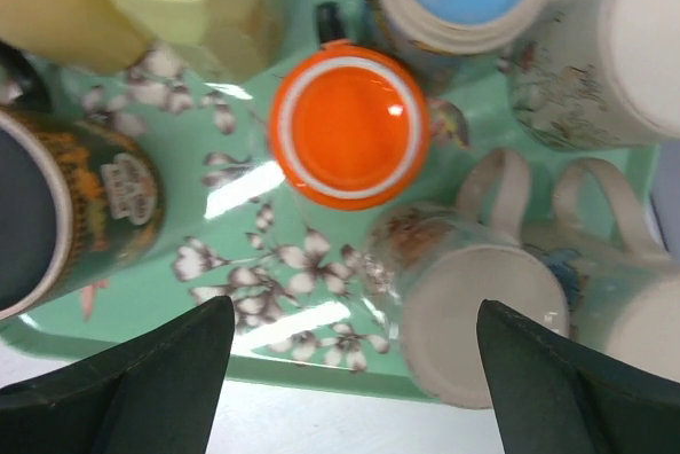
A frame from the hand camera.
Between the orange cup and the pale mug at (x=657, y=314), the one closer to the gripper's fingertips is the orange cup.
Side of the gripper the green tray at (x=309, y=331) is on (as seen in the image): left
depth from camera, the green tray at (x=309, y=331) vs the dark mug at (x=82, y=211): farther
